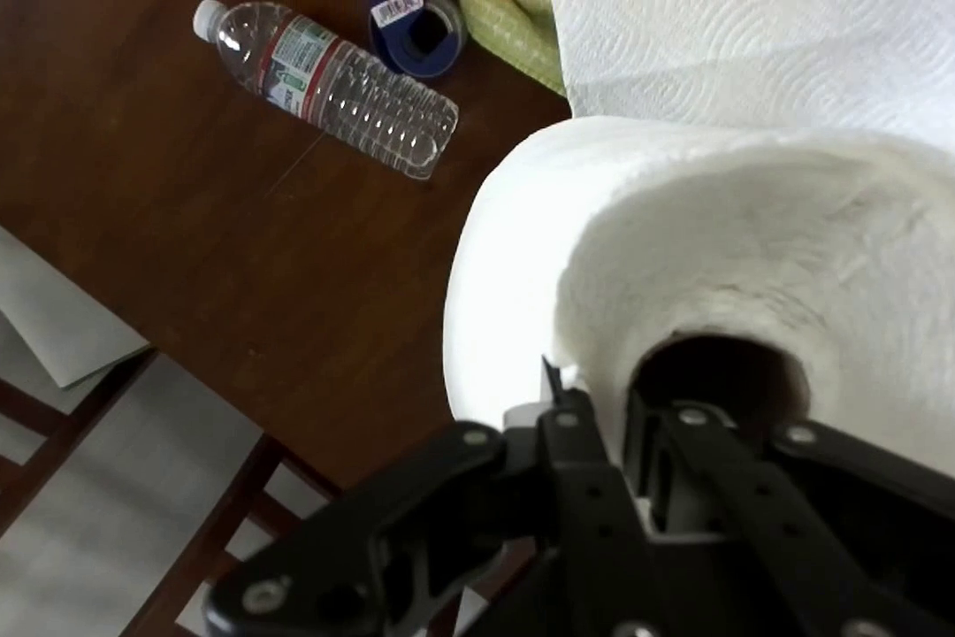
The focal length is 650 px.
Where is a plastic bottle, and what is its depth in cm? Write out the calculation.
Location: (347, 88)
Edge pixels: (299, 118), (343, 40)
Size in pixels = sqrt((343 - 299)^2 + (118 - 40)^2) = 90 px
True size: about 6.5 cm
Distance = focal length * true size / size in pixels = 650 * 6.5 / 90 = 46.9 cm
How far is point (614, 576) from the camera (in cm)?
7.8
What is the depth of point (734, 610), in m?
0.08
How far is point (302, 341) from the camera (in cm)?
64.9
